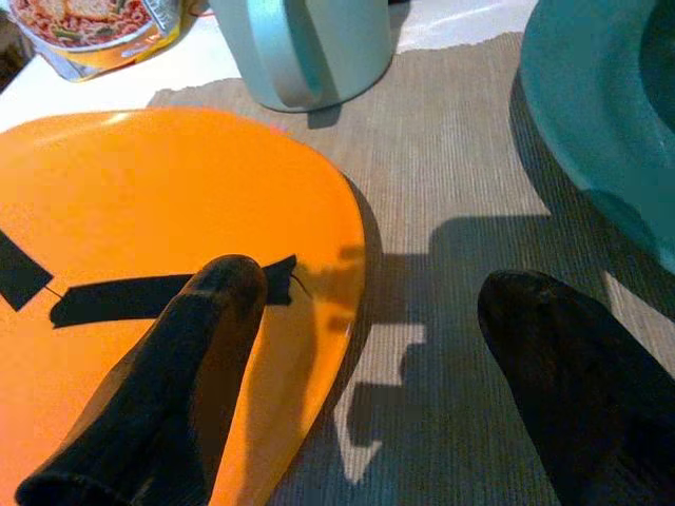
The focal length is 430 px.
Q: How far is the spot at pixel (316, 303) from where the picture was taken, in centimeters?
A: 12.9
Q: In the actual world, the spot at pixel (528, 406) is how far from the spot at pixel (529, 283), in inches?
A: 1.0
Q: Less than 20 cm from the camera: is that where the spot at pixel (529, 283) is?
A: yes
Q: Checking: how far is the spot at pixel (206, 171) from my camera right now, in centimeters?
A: 18.5
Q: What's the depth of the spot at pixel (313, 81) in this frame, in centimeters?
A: 16.2
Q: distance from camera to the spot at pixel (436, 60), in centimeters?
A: 19.6
